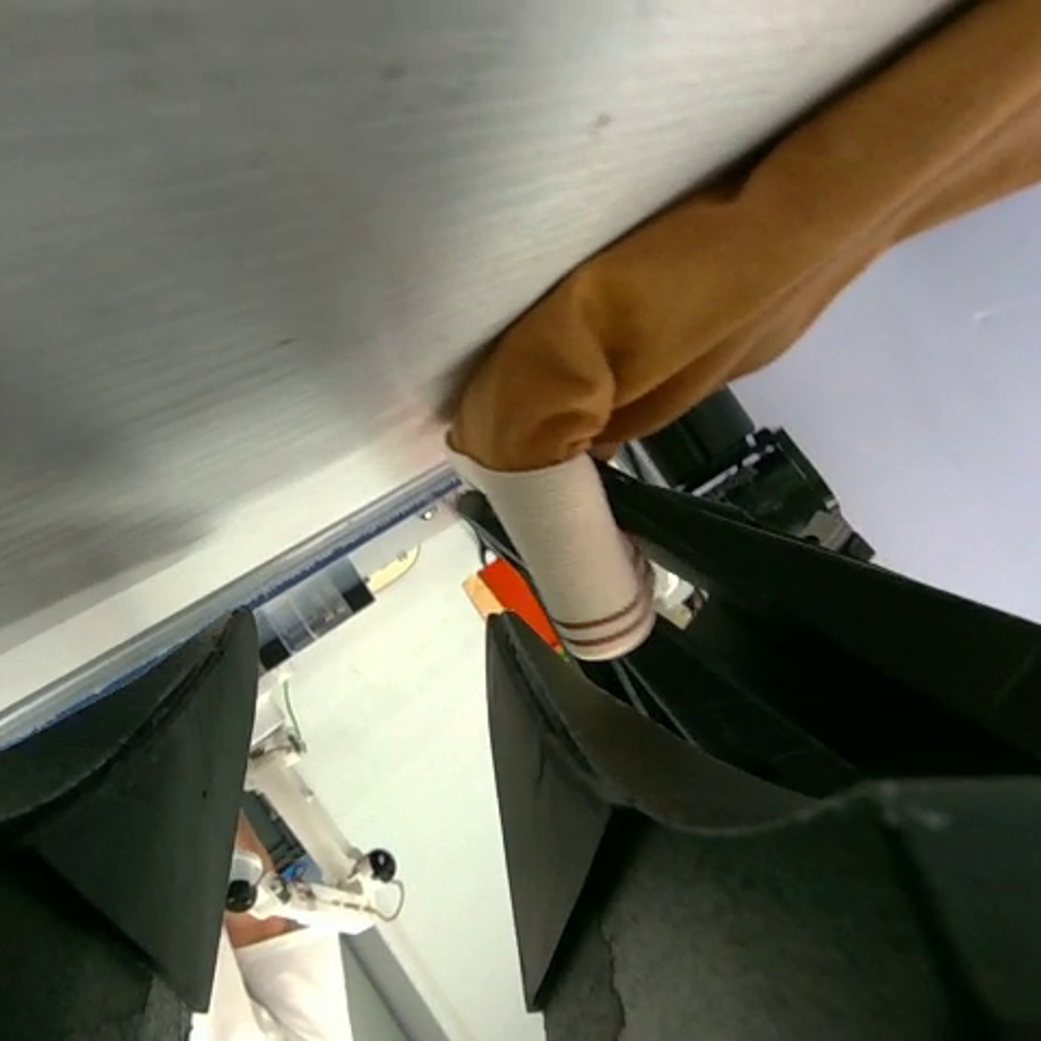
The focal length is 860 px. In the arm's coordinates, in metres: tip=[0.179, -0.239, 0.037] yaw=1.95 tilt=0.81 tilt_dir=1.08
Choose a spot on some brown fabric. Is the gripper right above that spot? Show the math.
Brown fabric: at (987, 107)
Going straight down, the gripper lands at: (279, 483)
Error right in the picture ~ 0.117 m
Error up in the picture ~ 0.034 m
Picture right, in the arm's axes = (cos(yaw), sin(yaw)) = (cos(1.95), sin(1.95)) = (-0.370, 0.929)
Picture up, in the arm's axes = (-sin(yaw), cos(yaw)) = (-0.929, -0.370)
Move = error right * picture right + error up * picture up = 0.117 * (-0.370, 0.929) + 0.034 * (-0.929, -0.370) = (-0.075, 0.096) m
New position = tip + move = (0.179, -0.239) + (-0.075, 0.096) = (0.104, -0.143) m
Distance to move = sqrt((-0.075)**2 + 0.096**2) = 0.122 m
Lined up (within 0.02 m)? 0.122 >= 0.02, so no
